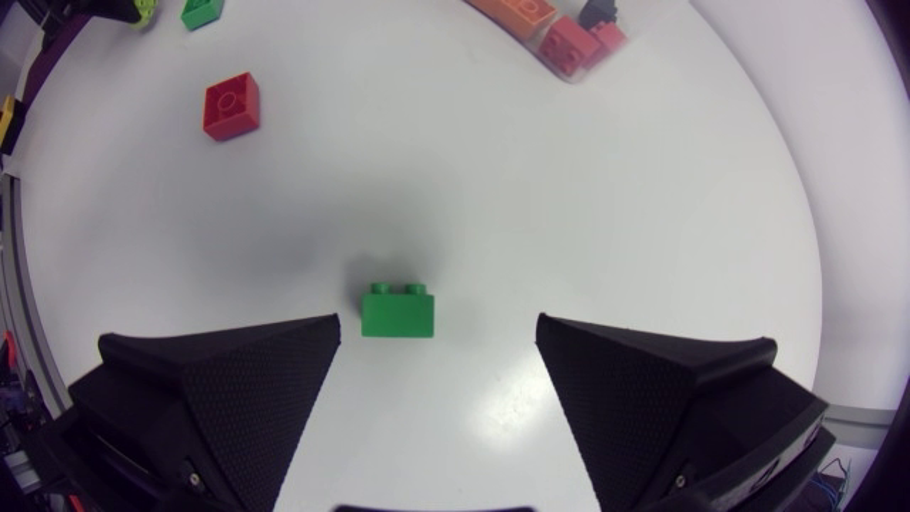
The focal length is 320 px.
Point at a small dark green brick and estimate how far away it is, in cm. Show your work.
Position in the image: (395, 309)
Edges: (360, 310), (434, 310)
Span in the image = 434 − 360 = 74 px
Actual span ≈ 3.2 cm
Distance from the camera = focal length × actual span ÷ span in the image = 320 × 3.2 ÷ 74 = 13.8 cm
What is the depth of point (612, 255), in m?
0.187
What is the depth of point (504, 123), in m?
0.188
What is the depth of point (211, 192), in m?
0.159
